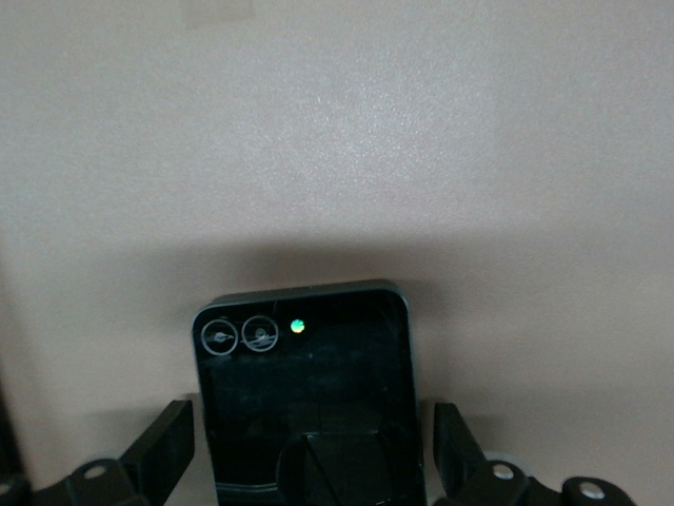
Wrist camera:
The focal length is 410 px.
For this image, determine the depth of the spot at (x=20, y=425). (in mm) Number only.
153
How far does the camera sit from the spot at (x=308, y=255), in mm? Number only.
144
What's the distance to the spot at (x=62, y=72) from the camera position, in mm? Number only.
137
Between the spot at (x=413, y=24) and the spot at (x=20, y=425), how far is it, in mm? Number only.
202
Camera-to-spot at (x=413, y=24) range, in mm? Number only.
134
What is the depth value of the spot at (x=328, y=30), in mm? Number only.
134
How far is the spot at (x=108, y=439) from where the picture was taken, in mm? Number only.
153
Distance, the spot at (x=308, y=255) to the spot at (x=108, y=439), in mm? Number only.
103
